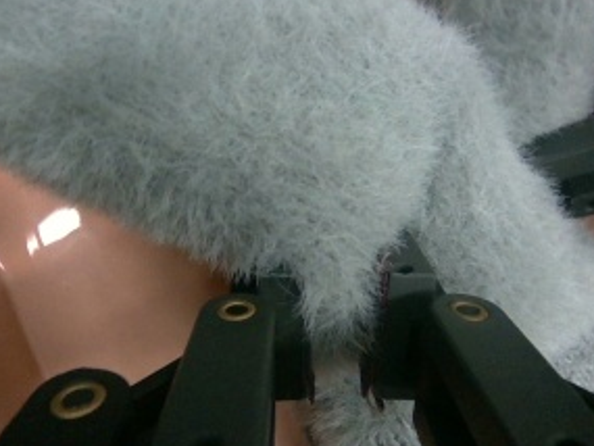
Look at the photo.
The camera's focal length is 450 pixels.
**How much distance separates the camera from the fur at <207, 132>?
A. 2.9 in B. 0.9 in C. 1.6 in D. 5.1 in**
A.

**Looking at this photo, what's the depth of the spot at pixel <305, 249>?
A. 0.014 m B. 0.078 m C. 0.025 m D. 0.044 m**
B.

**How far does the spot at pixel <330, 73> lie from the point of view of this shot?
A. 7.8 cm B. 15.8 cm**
A.

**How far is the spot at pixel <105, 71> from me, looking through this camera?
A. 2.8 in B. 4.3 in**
A.

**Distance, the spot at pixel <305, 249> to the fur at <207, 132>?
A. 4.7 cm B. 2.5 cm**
B.

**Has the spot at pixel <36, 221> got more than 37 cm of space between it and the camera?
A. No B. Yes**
A.

